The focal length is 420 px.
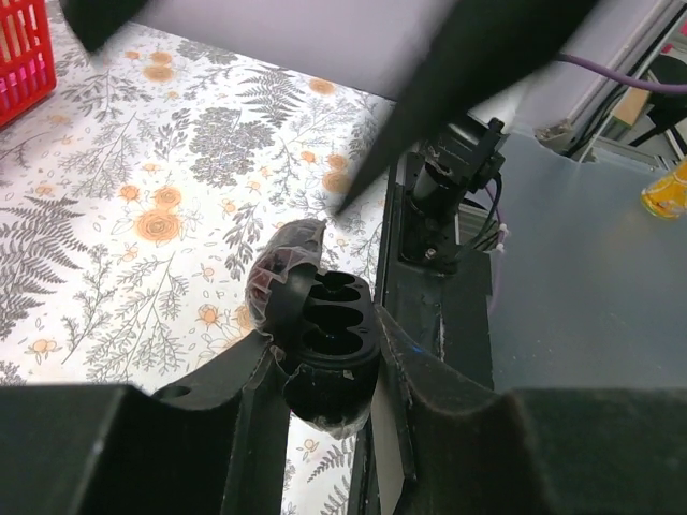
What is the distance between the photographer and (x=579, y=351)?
46.6 cm

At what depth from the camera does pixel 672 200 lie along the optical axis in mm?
636

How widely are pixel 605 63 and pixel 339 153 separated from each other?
43.8cm

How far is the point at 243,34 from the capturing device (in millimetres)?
684

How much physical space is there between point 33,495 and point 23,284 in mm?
419

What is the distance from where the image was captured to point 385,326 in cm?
11.7

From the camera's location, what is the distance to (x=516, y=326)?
1.530ft

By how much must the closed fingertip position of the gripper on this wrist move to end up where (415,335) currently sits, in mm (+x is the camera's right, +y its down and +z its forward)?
(84, 57, 279)

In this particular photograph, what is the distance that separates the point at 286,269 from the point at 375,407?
0.040 meters

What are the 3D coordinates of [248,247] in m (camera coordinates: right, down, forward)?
(-0.091, -0.015, 0.445)

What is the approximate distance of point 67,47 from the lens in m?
0.575

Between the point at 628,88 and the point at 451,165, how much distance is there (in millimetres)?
400

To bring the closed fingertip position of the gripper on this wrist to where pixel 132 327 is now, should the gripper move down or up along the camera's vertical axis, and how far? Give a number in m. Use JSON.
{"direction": "down", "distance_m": 0.040}

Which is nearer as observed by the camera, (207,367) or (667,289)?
(207,367)

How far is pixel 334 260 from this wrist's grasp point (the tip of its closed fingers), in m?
0.312

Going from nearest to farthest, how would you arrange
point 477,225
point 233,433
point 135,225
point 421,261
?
point 233,433 → point 135,225 → point 421,261 → point 477,225

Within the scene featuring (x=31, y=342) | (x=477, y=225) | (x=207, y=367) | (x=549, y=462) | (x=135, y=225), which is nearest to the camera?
(x=549, y=462)

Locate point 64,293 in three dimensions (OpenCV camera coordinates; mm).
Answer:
(-239, 28, 368)

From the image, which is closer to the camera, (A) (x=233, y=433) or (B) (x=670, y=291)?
(A) (x=233, y=433)

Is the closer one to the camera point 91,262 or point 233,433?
point 233,433

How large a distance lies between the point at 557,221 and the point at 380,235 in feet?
0.930

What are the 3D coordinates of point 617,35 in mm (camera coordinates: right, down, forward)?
(411, -328, 605)

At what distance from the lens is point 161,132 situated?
1.700 feet

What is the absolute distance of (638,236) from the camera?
621 mm

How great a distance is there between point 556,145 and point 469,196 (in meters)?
0.257

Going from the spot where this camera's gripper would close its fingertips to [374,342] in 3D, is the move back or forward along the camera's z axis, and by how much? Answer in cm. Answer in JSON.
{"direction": "back", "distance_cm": 4.3}

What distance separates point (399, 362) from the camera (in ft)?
0.300
